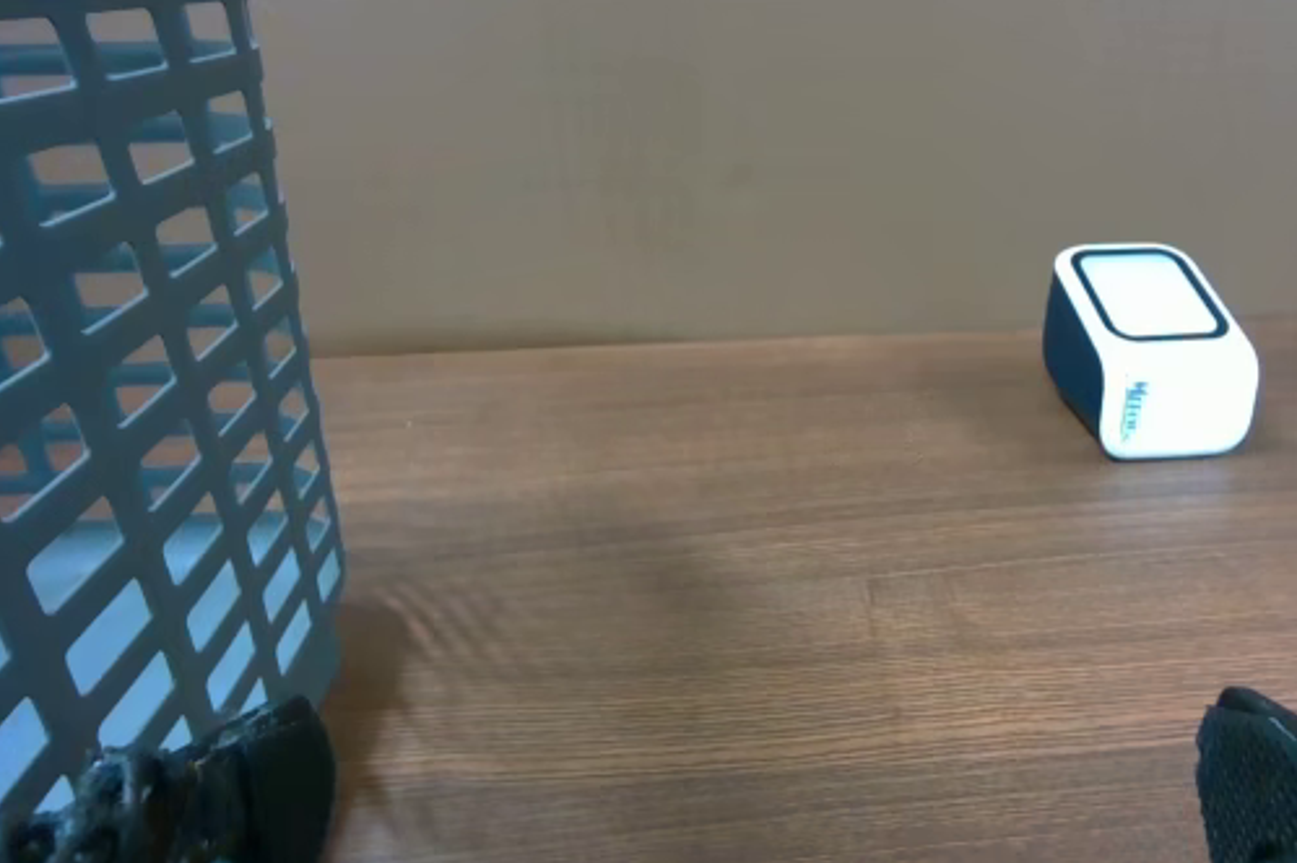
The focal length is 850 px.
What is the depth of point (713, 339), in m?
0.630
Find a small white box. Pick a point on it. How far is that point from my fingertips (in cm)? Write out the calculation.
Where the fingertips would meet: at (764, 740), depth: about 9.5 cm
Small white box: at (1150, 360), depth: about 45.0 cm
Forward = object depth - fingertip depth = 45.0 - 9.5 = 35.5 cm
Right of the fingertips: about 20.3 cm
Down from the fingertips: about -7.7 cm
Straight-line distance = sqrt(forward^2 + right^2 + down^2) = sqrt(35.5^2 + 20.3^2 + (-7.7)^2) = 41.6 cm
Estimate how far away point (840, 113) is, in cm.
56.0
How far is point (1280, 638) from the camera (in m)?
0.350
